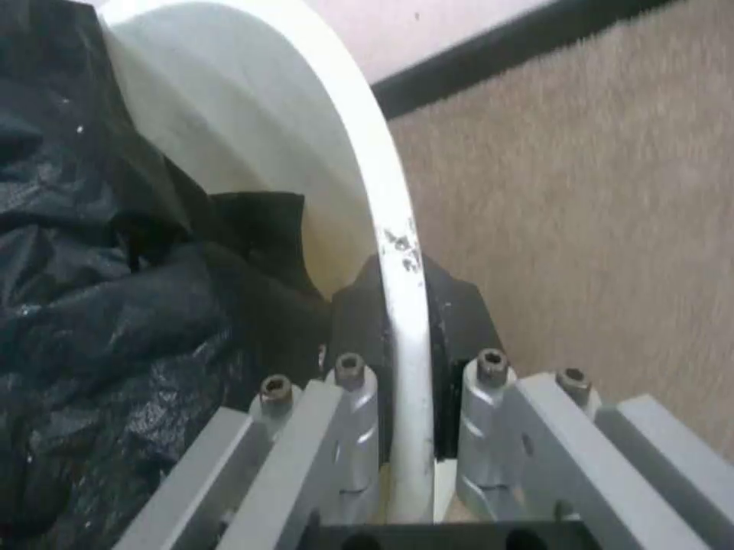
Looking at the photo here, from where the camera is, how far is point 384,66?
456 mm

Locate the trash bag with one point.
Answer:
(114, 305)

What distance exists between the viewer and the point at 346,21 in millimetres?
420

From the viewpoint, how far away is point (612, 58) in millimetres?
423

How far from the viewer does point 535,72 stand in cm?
45.3
